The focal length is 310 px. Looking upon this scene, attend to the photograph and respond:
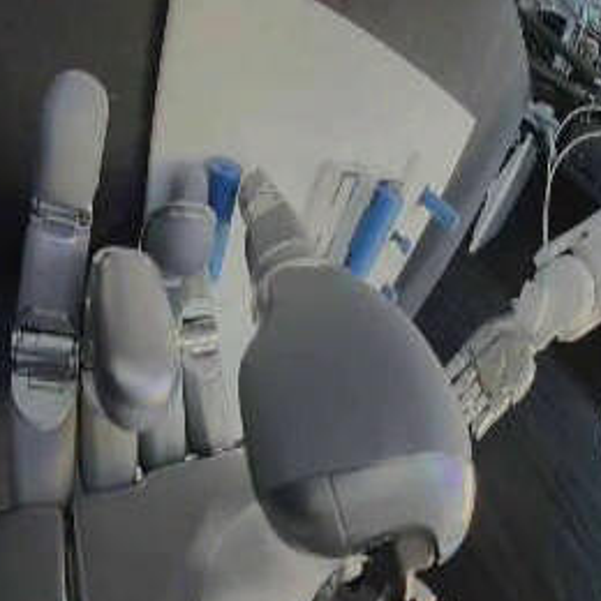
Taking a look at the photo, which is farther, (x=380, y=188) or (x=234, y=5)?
(x=380, y=188)

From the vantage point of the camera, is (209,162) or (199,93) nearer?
(199,93)

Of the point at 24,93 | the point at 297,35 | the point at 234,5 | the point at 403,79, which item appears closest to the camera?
the point at 24,93

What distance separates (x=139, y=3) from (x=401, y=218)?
0.288m

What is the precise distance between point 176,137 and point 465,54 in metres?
0.280

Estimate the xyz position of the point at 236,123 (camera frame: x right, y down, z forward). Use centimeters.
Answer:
(-2.6, -6.3, 12.6)

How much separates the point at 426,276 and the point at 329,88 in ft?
1.818

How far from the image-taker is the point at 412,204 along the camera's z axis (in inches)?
12.65

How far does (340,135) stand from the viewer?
0.589 ft

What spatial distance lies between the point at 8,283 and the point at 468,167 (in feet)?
1.738

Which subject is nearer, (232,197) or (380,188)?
(232,197)

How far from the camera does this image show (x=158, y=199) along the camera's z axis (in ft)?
0.392

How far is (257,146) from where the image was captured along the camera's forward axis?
142 millimetres

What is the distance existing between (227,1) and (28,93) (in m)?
0.077

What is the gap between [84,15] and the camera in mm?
63

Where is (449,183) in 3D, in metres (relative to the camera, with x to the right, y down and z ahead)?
(0.209, -0.123, 0.396)

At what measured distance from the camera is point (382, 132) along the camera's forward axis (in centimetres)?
20.9

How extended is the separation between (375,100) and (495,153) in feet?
1.661

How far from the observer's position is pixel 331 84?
15.1 centimetres

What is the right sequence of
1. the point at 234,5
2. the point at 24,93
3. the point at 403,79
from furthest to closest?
the point at 403,79, the point at 234,5, the point at 24,93

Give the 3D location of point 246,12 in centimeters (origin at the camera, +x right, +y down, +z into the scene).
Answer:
(-1.7, -9.0, 9.9)

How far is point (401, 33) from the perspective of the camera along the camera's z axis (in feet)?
0.544

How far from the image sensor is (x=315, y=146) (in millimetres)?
169
